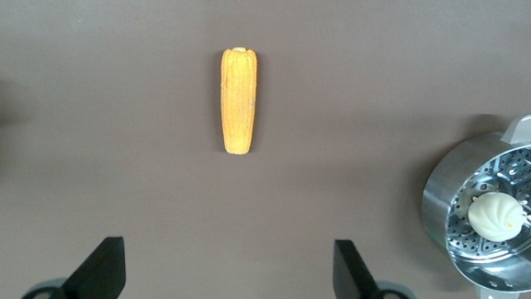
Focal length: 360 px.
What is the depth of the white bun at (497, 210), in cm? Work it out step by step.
Physical size: about 8.0 cm
Opposite edges: (484, 238), (506, 194)
Size in the image = sqrt((506 - 484)^2 + (238 - 194)^2) = 49 px
Distance from the camera = focal length * physical size / size in the image = 360 * 8.0 / 49 = 58.8 cm
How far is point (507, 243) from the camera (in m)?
0.612
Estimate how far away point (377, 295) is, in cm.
10.7
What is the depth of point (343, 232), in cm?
60.2
